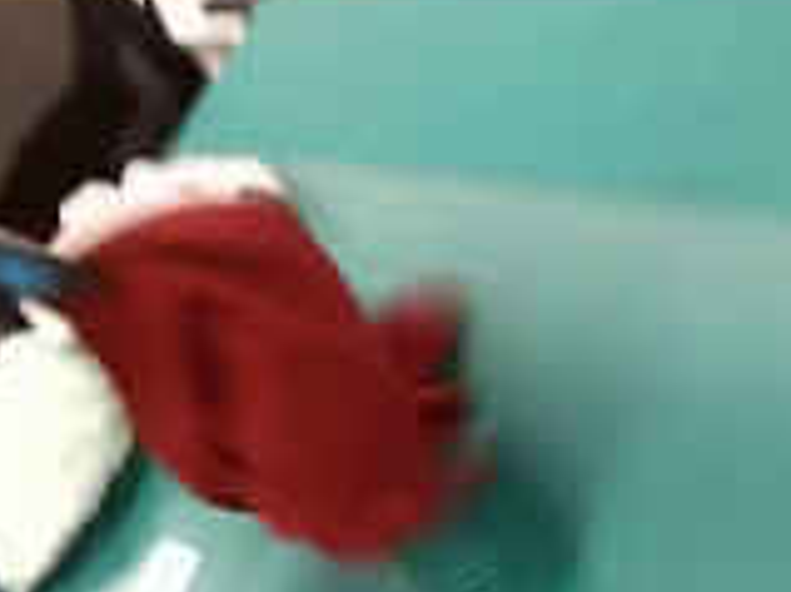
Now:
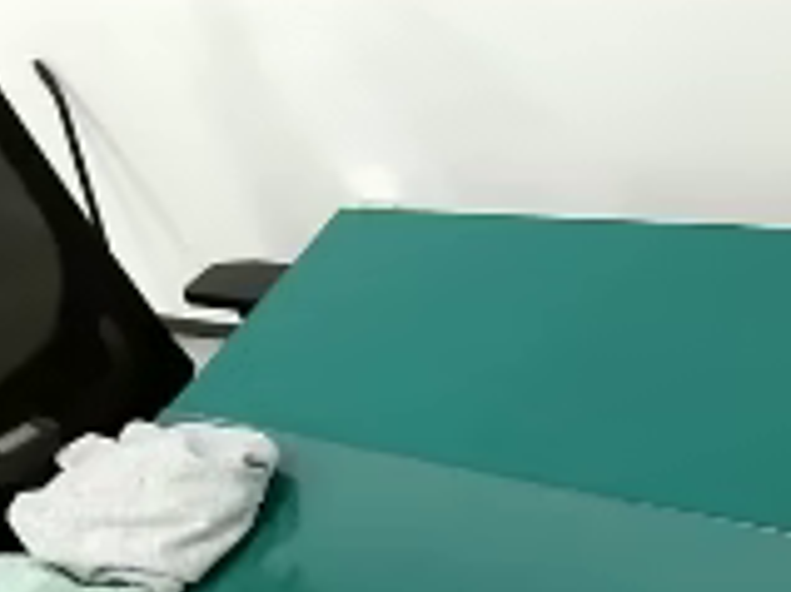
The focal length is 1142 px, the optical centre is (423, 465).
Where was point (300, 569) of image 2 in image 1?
hidden
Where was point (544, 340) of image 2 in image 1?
[565, 10]
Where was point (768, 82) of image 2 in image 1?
out of view
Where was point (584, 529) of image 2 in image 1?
[611, 236]
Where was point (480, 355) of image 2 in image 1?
[493, 39]
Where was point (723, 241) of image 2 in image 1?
out of view
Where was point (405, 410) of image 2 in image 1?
[413, 117]
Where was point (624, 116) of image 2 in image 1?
out of view
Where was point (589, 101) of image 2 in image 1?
out of view
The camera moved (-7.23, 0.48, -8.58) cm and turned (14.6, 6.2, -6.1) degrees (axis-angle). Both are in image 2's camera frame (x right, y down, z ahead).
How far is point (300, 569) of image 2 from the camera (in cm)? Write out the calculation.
Same point in image 1: hidden, so can't triangulate
Depth ≈ 89.9 cm
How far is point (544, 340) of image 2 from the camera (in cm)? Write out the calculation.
Same point in image 1: (565, 10)
Lens distortion: small
With the camera's turn undone = (565, 10) rotated by (-14.6, -6.2, 6.1) degrees = (465, 334)
Shift in x = 465 - 544 = -79 px
Pixels from centre = 465 - 423 = 42 px
Depth = (focal length * move right - pixels from centre * move ahead) / shift = (1142 * (-7.23) - 42 * (-8.58)) / (-79) = (-8256.66 - (-360.36)) / (-79) = -7896.3 / (-79) = 100.0 cm
